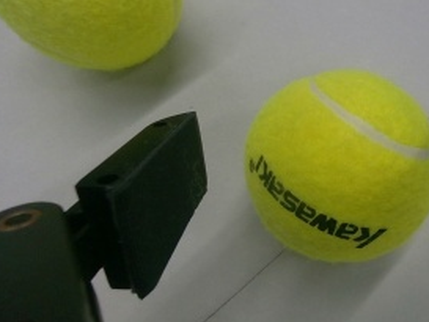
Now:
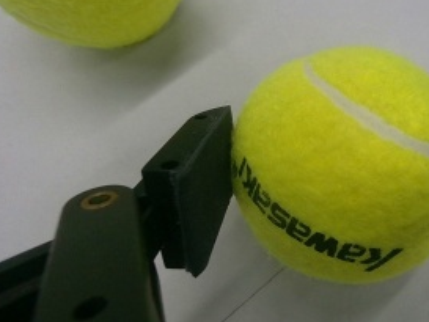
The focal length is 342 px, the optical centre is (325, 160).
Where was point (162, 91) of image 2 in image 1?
[158, 108]
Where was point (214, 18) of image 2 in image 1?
[204, 43]
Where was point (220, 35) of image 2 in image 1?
[210, 58]
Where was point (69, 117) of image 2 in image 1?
[73, 131]
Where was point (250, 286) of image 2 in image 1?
[239, 280]
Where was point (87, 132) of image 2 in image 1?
[89, 145]
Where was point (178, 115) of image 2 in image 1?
hidden
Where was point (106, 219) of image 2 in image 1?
on the gripper
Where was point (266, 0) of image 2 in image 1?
[251, 28]
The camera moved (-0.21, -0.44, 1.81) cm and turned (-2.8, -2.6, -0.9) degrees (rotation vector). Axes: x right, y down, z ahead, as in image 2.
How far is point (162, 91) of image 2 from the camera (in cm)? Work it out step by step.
Match in image 1: (158, 108)
Lens distortion: small
Without the rotation = (158, 108) rotated by (2.8, 2.6, 0.9) degrees = (176, 90)
Shift in x = 176 − 162 = 14 px
Pixels from centre = 176 − 325 = -149 px
Depth = (focal length × move right − pixels from centre × move ahead) / shift = (342 × (-0.21) − (-149) × 1.81) / 14 = (-71.82 − (-269.69)) / 14 = 197.87 / 14 = 14.1 cm
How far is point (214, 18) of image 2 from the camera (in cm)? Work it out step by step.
Match in image 1: (204, 43)
Lens distortion: small
Without the rotation = (204, 43) rotated by (2.8, 2.6, 0.9) degrees = (221, 24)
Shift in x = 221 − 214 = 7 px, too small to triangulate
Estimated depth ≈ 15.1 cm
